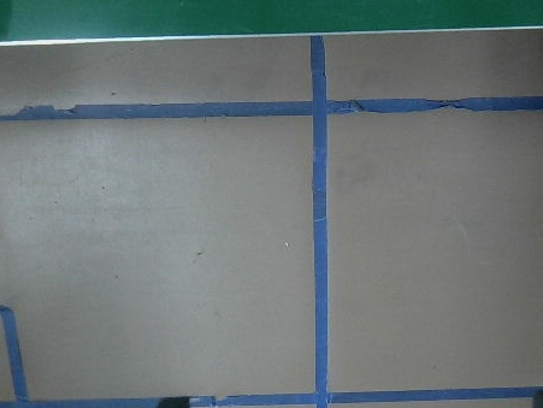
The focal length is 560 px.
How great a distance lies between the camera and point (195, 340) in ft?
1.486

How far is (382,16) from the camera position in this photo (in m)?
0.313

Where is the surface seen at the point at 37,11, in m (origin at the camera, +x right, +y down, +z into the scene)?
(-0.132, -0.109, 0.326)

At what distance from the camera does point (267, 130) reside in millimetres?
406

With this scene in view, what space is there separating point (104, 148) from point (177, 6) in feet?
0.453

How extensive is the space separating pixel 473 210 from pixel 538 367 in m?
0.150

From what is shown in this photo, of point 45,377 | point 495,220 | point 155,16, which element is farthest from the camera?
point 45,377

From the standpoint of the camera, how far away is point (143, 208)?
0.427 metres

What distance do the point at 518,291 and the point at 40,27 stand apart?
0.382m

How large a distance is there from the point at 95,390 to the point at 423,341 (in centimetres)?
27.0

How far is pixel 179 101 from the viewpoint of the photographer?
40.4cm

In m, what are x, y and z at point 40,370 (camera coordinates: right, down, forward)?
(-0.185, 0.134, 0.467)

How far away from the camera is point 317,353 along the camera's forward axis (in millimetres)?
450

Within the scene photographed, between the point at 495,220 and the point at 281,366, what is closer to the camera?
the point at 495,220

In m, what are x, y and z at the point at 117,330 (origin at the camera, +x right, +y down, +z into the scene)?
(-0.121, 0.100, 0.454)

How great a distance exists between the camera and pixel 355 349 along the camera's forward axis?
1.469ft

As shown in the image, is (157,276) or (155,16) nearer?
(155,16)

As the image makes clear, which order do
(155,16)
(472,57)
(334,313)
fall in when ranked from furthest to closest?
(334,313) > (472,57) > (155,16)

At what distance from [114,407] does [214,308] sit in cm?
12.3

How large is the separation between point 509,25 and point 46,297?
384 millimetres

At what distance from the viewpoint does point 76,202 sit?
0.428 meters

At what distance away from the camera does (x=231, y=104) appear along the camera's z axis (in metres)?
0.403

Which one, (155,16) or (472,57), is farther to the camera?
(472,57)
